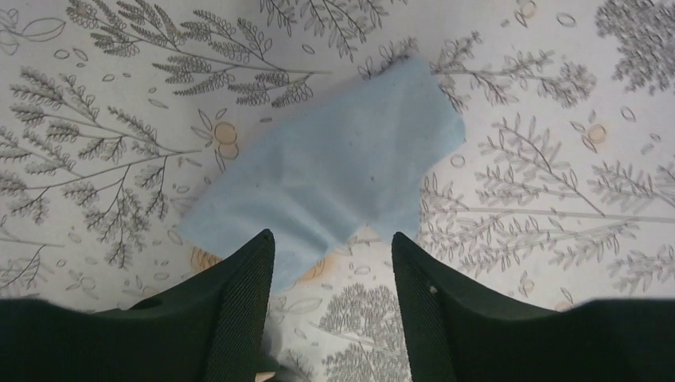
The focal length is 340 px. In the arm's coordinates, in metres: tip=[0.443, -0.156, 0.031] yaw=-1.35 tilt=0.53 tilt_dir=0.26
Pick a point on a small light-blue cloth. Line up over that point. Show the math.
Small light-blue cloth: at (334, 170)
Spot straight below the gripper: (335, 216)
Offset right in the picture ≈ -0.001 m
Offset up in the picture ≈ 0.024 m
Picture right, in the arm's axes = (cos(yaw), sin(yaw)) = (cos(-1.35), sin(-1.35)) = (0.219, -0.976)
Picture up, in the arm's axes = (-sin(yaw), cos(yaw)) = (0.976, 0.219)
Move = offset right · picture right + offset up · picture up = -0.001 · (0.219, -0.976) + 0.024 · (0.976, 0.219) = (0.023, 0.006) m
New position = tip + move = (0.443, -0.156) + (0.023, 0.006) = (0.466, -0.150) m
Length of the move = √(0.023² + 0.006²) = 0.024 m
Lined up already (within 0.02 m)? 0.024 ≥ 0.02, so no
